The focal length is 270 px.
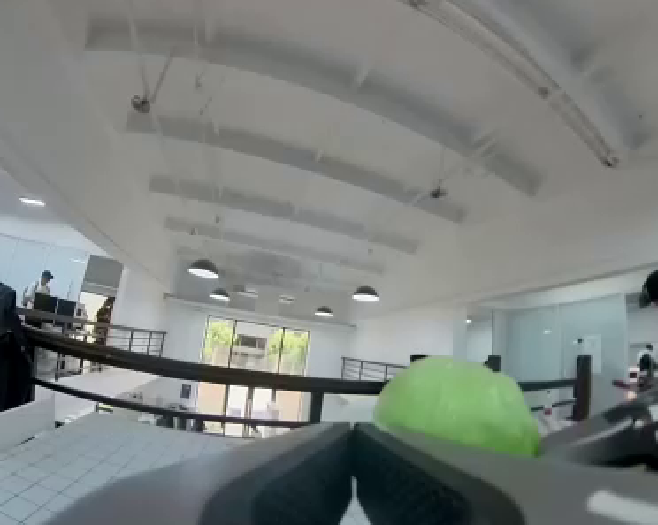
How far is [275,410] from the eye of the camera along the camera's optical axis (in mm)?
5281

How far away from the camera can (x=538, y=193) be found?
3084mm

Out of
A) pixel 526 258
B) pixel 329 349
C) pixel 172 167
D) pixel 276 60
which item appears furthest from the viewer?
pixel 329 349

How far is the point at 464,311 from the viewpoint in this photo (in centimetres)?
442.2

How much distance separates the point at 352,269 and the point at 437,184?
3748 mm

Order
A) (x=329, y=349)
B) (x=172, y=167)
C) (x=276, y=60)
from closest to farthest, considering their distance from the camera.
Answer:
(x=276, y=60)
(x=172, y=167)
(x=329, y=349)

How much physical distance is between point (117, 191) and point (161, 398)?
188.81 inches

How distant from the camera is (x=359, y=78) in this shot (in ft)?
7.524

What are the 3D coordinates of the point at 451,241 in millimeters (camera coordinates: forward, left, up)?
(4600, -2232, 419)

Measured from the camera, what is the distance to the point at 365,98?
242.6cm

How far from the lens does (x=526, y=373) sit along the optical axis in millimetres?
4176

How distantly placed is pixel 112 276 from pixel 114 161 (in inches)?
91.39

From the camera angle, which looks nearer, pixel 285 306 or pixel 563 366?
pixel 563 366

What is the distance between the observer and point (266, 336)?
5.977 m

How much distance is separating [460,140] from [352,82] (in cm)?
133.9

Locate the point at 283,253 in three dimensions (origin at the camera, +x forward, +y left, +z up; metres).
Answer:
(5.597, 0.948, 0.193)

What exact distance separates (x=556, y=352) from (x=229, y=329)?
690.2cm

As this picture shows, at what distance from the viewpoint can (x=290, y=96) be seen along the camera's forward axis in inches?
104.68

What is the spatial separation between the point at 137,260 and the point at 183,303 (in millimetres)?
1903

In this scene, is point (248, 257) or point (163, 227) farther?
point (248, 257)

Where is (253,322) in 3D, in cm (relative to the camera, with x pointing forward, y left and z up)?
(602.5, 176.8, -138.6)

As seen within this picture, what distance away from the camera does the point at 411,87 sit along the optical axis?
2303 millimetres
